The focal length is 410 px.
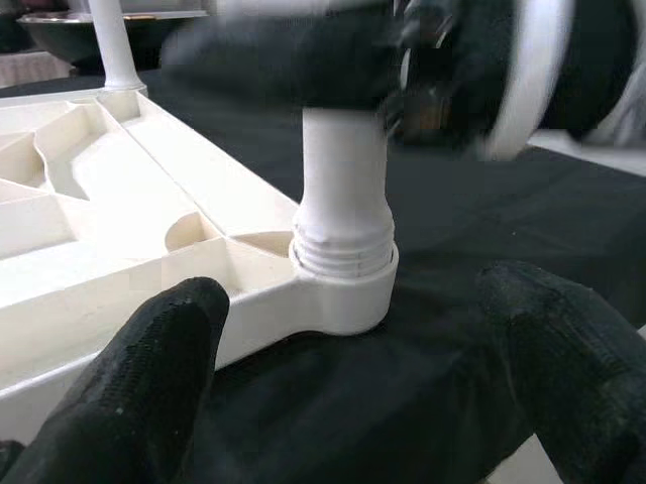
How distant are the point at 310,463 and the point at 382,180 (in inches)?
4.64

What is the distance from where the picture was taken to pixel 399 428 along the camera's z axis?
17.7 cm

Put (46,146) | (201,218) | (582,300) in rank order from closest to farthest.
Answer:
1. (582,300)
2. (201,218)
3. (46,146)

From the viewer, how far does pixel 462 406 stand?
0.195 m

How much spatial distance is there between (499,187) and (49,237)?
35.0cm

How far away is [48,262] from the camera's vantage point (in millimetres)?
255

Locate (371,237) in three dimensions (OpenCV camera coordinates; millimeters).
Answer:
(21, -4, 187)

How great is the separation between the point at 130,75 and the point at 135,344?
0.535 meters

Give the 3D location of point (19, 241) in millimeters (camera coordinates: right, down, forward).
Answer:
(-196, -3, 263)

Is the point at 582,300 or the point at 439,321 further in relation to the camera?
the point at 439,321

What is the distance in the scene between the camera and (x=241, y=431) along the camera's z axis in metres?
0.163

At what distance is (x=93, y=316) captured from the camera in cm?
18.8

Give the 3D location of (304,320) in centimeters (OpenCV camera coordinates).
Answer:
(-1.0, 3.6, 20.0)

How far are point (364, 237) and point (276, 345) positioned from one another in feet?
0.227

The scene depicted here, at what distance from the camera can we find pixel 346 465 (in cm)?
16.2

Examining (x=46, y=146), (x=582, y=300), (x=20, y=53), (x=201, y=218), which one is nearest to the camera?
(x=582, y=300)

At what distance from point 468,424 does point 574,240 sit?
165 mm

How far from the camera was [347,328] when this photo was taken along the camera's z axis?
0.201 m

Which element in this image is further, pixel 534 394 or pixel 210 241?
pixel 210 241

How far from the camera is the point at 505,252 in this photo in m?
0.271

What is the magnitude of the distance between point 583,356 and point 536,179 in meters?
0.356

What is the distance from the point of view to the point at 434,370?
0.192 metres
